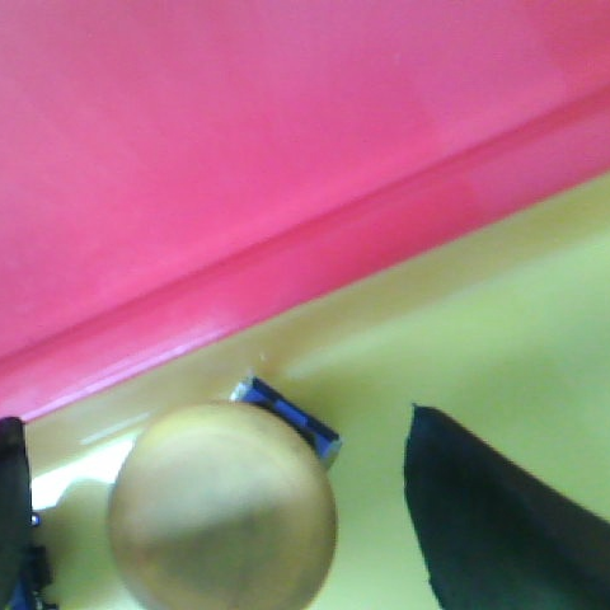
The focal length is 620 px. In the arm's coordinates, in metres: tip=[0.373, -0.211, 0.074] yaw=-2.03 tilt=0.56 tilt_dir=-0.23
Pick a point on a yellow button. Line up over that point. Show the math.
Yellow button: at (223, 502)
Going straight down, the gripper lands at: (230, 462)
Offset right in the image ≈ 0.000 m
Offset up in the image ≈ -0.005 m
Image right, in the arm's axes = (cos(yaw), sin(yaw)) = (cos(-2.03), sin(-2.03)) = (-0.443, -0.896)
Image up, in the arm's axes = (-sin(yaw), cos(yaw)) = (0.896, -0.443)
Move = offset right × image right + offset up × image up = 0.000 × (-0.443, -0.896) + (-0.005) × (0.896, -0.443) = (-0.004, 0.002) m
New position = tip + move = (0.373, -0.211) + (-0.004, 0.002) = (0.369, -0.209) m
Length of the move = √((-0.004)² + 0.002²) = 0.004 m
Lined up already (within 0.02 m)? 0.004 < 0.02, so yes
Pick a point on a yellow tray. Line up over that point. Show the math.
Yellow tray: at (473, 331)
Going straight down, the gripper lands at: (230, 462)
Offset right in the image ≈ 0.059 m
Offset up in the image ≈ 0.030 m
Image right, in the arm's axes = (cos(yaw), sin(yaw)) = (cos(-2.03), sin(-2.03)) = (-0.443, -0.896)
Image up, in the arm's axes = (-sin(yaw), cos(yaw)) = (0.896, -0.443)
Move = offset right × image right + offset up × image up = 0.059 × (-0.443, -0.896) + 0.030 × (0.896, -0.443) = (0.001, -0.066) m
New position = tip + move = (0.373, -0.211) + (0.001, -0.066) = (0.374, -0.277) m
Length of the move = √(0.001² + (-0.066)²) = 0.066 m
Lined up already (within 0.02 m)? 0.066 ≥ 0.02, so no
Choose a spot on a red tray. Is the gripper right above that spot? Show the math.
Red tray: at (130, 164)
Going straight down, the gripper lands at: (230, 462)
Offset right in the image ≈ -0.038 m
Offset up in the image ≈ 0.085 m
Image right, in the arm's axes = (cos(yaw), sin(yaw)) = (cos(-2.03), sin(-2.03)) = (-0.443, -0.896)
Image up, in the arm's axes = (-sin(yaw), cos(yaw)) = (0.896, -0.443)
Move = offset right × image right + offset up × image up = -0.038 × (-0.443, -0.896) + 0.085 × (0.896, -0.443) = (0.093, -0.004) m
New position = tip + move = (0.373, -0.211) + (0.093, -0.004) = (0.466, -0.215) m
Length of the move = √(0.093² + (-0.004)²) = 0.093 m
Lined up (within 0.02 m)? 0.093 ≥ 0.02, so no
